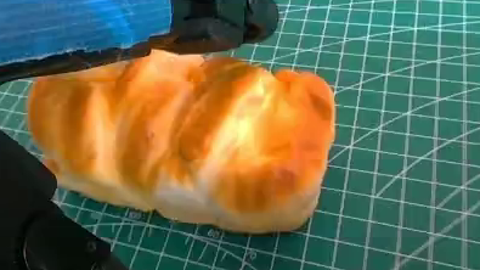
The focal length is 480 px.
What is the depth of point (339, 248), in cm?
16.1
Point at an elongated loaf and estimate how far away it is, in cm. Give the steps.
Pixel: (186, 139)
Opposite edges: (27, 105), (327, 162)
Apparent size = √((327 − 27)² + (162 − 105)²) = 305 px
Actual size ≈ 10.7 cm
Distance = focal length × actual size ÷ apparent size = 480 × 10.7 ÷ 305 = 16.8 cm
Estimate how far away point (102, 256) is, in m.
0.104
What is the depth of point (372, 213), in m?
0.165
